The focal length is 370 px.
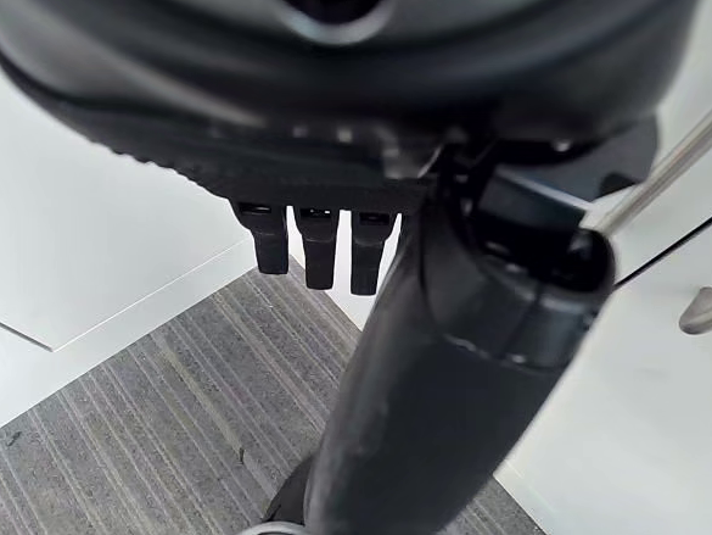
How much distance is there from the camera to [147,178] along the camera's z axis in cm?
46.0

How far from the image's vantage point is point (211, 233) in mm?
604

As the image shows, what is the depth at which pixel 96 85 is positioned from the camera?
0.051 meters

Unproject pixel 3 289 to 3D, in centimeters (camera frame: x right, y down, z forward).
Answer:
(-40.1, 2.6, 43.7)

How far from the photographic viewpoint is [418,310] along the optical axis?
0.178 feet

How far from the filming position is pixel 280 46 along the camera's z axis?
0.147 feet

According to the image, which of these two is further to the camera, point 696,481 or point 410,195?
point 696,481

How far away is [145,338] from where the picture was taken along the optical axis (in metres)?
0.674

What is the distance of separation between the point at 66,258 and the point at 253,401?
1.117 ft

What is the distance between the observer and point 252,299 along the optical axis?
723mm

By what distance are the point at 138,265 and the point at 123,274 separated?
0.023 meters

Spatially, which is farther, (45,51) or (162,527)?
(162,527)

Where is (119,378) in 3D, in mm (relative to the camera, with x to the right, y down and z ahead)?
(-401, 189, 640)

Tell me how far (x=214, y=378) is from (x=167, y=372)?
0.081 m

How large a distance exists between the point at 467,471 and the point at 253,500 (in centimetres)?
62.4

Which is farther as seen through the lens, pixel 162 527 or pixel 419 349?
pixel 162 527

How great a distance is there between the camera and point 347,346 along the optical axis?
68.7 centimetres
